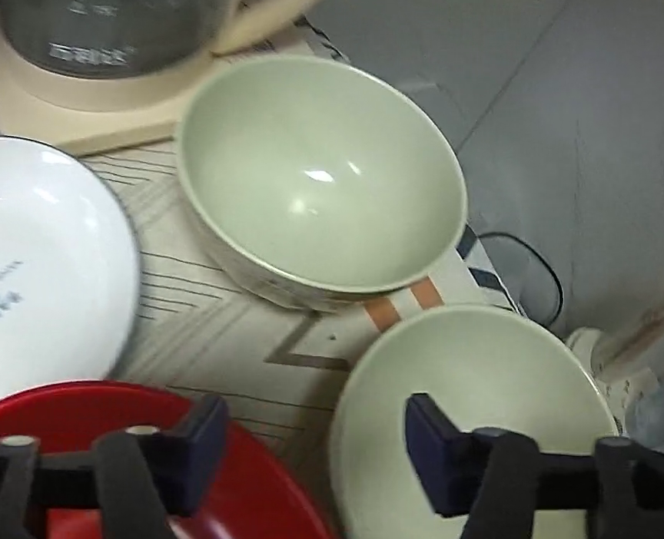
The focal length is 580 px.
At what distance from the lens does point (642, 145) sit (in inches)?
29.61

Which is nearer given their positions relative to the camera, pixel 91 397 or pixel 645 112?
pixel 91 397

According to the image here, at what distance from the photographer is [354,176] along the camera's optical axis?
33.6 centimetres

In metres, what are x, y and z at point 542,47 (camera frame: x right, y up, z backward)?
(0.348, 0.365, -0.850)

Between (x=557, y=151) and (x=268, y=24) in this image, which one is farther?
(x=557, y=151)

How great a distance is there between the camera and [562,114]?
2.820 ft

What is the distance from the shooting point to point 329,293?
9.35 inches

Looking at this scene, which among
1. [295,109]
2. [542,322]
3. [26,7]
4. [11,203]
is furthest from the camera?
[542,322]

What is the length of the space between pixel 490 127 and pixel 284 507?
3.075ft

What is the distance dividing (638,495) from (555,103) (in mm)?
900

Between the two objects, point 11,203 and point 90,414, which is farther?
point 11,203

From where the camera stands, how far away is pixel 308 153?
334 mm

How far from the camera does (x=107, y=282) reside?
262 mm

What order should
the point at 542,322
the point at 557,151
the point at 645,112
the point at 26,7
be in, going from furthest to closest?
the point at 542,322
the point at 557,151
the point at 645,112
the point at 26,7

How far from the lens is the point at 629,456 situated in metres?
0.09

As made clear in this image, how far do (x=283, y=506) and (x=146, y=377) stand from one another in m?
0.11

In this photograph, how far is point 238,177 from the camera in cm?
32.8

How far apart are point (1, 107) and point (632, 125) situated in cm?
80.8

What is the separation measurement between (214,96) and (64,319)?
13.4 centimetres

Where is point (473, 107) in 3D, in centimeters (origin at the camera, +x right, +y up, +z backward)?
(24.8, 28.4, -95.6)

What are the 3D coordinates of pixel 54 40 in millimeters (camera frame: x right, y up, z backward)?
(-140, 117, -250)

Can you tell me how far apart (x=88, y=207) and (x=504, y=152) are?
865mm

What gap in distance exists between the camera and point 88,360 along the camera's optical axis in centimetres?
24.6
